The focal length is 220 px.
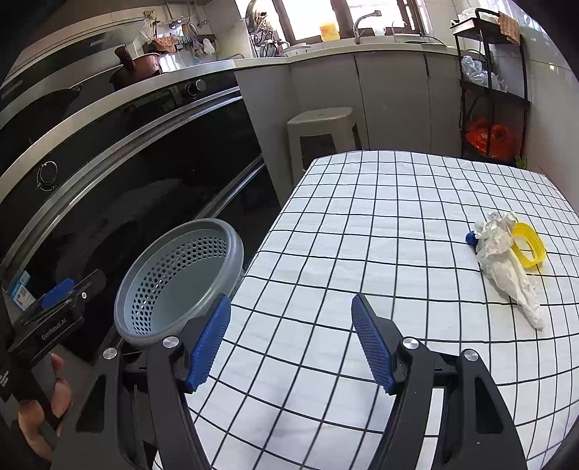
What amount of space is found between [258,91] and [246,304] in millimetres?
841

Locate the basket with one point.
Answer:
(180, 274)

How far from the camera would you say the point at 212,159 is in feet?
1.988

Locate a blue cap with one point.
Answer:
(470, 238)

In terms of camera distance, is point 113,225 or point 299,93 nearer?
point 113,225

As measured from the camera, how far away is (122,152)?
350 millimetres

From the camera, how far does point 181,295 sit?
464 millimetres

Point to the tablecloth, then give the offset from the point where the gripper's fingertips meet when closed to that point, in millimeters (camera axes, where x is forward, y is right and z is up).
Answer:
(362, 235), offset (170, 98, 52)

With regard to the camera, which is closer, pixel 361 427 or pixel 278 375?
pixel 361 427

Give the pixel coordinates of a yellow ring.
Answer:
[532, 242]

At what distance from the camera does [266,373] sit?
0.638ft

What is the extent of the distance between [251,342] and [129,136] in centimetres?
48.5

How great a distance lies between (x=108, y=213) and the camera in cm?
35.0

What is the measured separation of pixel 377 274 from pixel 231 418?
224 millimetres

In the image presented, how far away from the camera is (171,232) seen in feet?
1.362

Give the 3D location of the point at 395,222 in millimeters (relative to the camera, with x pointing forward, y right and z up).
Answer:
(298, 153, 35)

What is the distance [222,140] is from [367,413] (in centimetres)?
73.4

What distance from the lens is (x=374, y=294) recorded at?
0.228 metres

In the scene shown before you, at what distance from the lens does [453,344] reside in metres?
0.158

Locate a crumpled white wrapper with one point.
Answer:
(503, 263)

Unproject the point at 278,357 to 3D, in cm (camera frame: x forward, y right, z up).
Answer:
(20.5, -1.3, -11.2)
